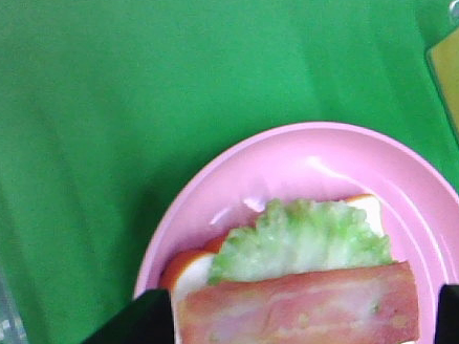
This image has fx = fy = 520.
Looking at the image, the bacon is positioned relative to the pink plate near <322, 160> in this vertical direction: down.
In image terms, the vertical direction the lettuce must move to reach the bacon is down.
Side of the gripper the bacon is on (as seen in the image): left
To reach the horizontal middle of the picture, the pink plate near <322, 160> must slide left.
